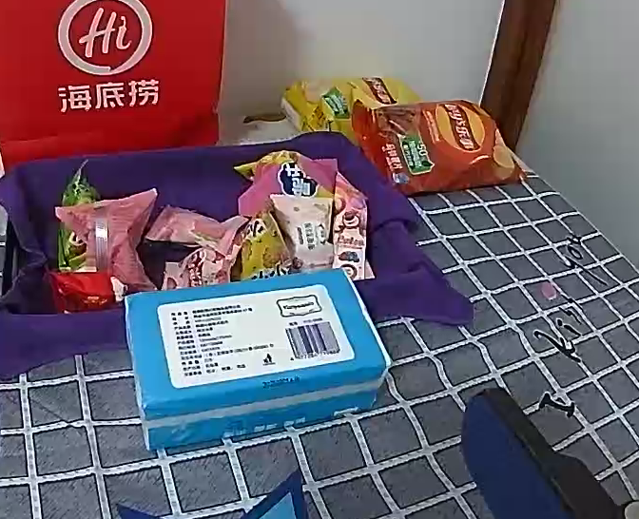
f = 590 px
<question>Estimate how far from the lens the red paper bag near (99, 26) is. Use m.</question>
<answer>around 0.453m</answer>
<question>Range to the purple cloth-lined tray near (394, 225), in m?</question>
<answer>around 0.510m</answer>
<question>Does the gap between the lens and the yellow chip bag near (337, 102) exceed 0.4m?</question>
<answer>yes</answer>
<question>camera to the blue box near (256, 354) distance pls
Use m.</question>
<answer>around 0.350m</answer>
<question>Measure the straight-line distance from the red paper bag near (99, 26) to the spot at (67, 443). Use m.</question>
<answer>around 0.346m</answer>
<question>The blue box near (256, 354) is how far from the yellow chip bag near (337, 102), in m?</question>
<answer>around 0.373m</answer>
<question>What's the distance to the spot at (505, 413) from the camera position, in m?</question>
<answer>around 0.104m</answer>
